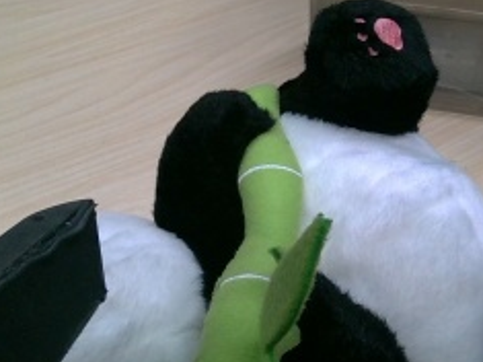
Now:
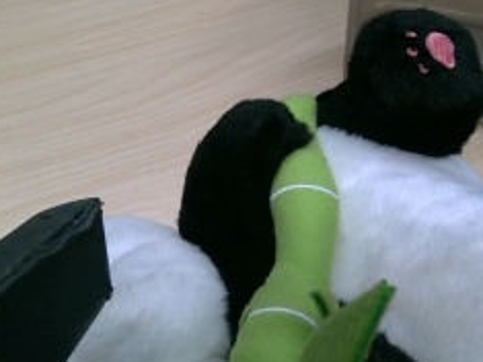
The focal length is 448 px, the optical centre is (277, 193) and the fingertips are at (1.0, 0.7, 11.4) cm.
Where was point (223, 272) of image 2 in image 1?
[197, 253]
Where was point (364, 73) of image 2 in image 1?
[319, 59]
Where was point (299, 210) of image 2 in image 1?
[264, 189]
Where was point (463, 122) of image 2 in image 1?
[414, 100]
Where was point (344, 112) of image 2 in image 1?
[304, 98]
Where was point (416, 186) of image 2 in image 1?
[374, 161]
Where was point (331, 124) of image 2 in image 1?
[293, 110]
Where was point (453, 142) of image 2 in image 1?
[407, 120]
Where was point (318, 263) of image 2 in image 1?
[284, 234]
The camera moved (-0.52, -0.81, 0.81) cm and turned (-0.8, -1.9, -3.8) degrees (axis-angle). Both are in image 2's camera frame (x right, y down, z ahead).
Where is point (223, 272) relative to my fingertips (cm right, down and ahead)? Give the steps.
Same point in image 1: (197, 253)
Lens distortion: small
With the camera's turn undone = (197, 253) rotated by (0.8, 1.9, 3.8) degrees = (209, 241)
Parallax in y = 241 − 272 = -31 px
Pixels from centre = 241 − 193 = 48 px
Depth = (focal length × move down − pixels from centre × move ahead) ÷ parallax = (448 × (-0.81) − 48 × 0.81) ÷ (-31) = (-362.88 − 38.88) ÷ (-31) = -401.76 ÷ (-31) = 13.0 cm
Right of the camera = (x − centre x) × depth ÷ focal length = (223 − 277) × 13.0 ÷ 448 = -1.6 cm
Down from the camera = (y − centre y) × depth ÷ focal length = (272 − 193) × 13.0 ÷ 448 = 2.3 cm
Offset = (right, down, depth) − fingertips = (-1.6, 2.3, 13.0) − (1.0, 0.7, 11.4) = (-2.6, 1.6, 1.6) cm
Between the fingers? no
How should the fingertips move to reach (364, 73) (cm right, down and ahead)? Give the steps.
Same point in image 1: (319, 59)
Lens distortion: small
With the camera's turn undone = (319, 59) rotated by (0.8, 1.9, 3.8) degrees = (343, 55)
Parallax in x = 343 − 364 = -21 px
Pixels from centre = 343 − 277 = 66 px
Depth = (focal length × move right − pixels from centre × move ahead) ÷ parallax = (448 × (-0.52) − 66 × 0.81) ÷ (-21) = (-232.96 − 53.46) ÷ (-21) = -286.42 ÷ (-21) = 13.6 cm
Right of the camera = (x − centre x) × depth ÷ focal length = (364 − 277) × 13.6 ÷ 448 = 2.6 cm
Down from the camera = (y − centre y) × depth ÷ focal length = (73 − 193) × 13.6 ÷ 448 = -3.6 cm
Offset = (right, down, depth) − fingertips = (2.6, -3.6, 13.6) − (1.0, 0.7, 11.4) = (1.6, -4.3, 2.2) cm
Between the fingers? no
